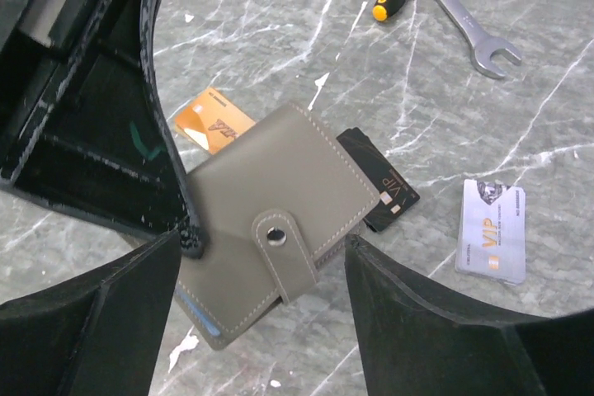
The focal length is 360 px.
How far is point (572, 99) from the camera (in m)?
0.37
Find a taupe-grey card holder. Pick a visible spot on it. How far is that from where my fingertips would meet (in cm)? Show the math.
Where the fingertips would meet: at (259, 241), depth ≈ 14.9 cm
Taupe-grey card holder: at (285, 194), depth ≈ 17.0 cm
Ahead = object depth - fingertip depth = 17.0 - 14.9 = 2.1 cm
Right of the fingertips ≈ 1.1 cm
Down from the fingertips ≈ -2.0 cm
Distance = √(ahead² + right² + down²) = √(2.1² + 1.1² + (-2.0)²) = 3.1 cm
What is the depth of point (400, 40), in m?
0.40
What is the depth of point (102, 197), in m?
0.14
